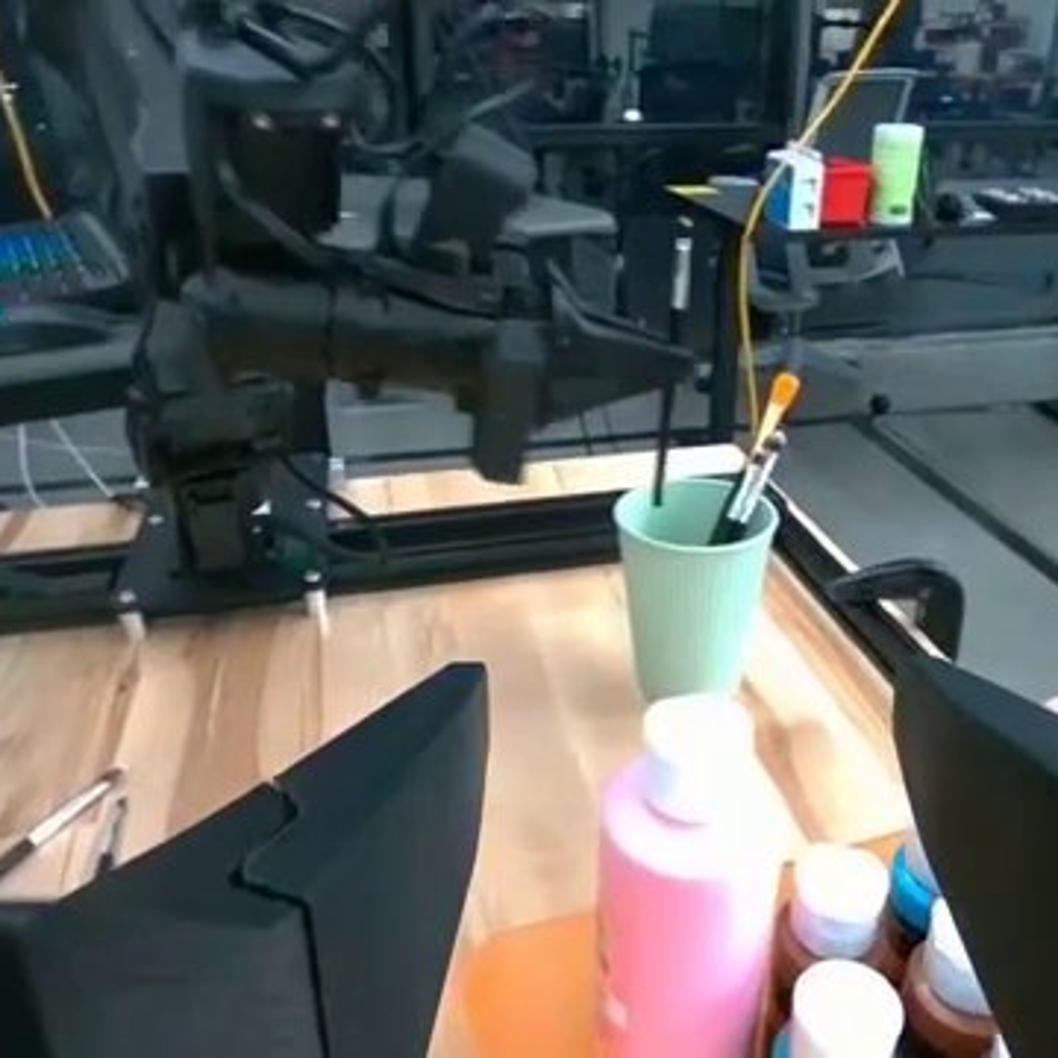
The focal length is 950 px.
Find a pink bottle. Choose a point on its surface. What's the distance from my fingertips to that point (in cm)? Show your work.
Where the fingertips would meet: at (711, 691), depth ~ 10.9 cm
Pink bottle: at (689, 827), depth ~ 23.8 cm
Forward = object depth - fingertip depth = 23.8 - 10.9 = 12.9 cm
Right of the fingertips ~ 0.7 cm
Down from the fingertips ~ 5.6 cm
Total distance = sqrt(forward**2 + right**2 + down**2) = sqrt(12.9**2 + 0.7**2 + 5.6**2) = 14.1 cm
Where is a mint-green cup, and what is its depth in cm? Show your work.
Pixel: (695, 583)
Edges: (626, 595), (764, 579)
Size in pixels = sqrt((764 - 626)**2 + (595 - 579)**2) = 139 px
True size ~ 6.9 cm
Distance = focal length * true size / size in pixels = 950 * 6.9 / 139 = 47.2 cm
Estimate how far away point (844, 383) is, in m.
3.619
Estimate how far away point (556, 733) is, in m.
0.490
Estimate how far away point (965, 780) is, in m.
0.088
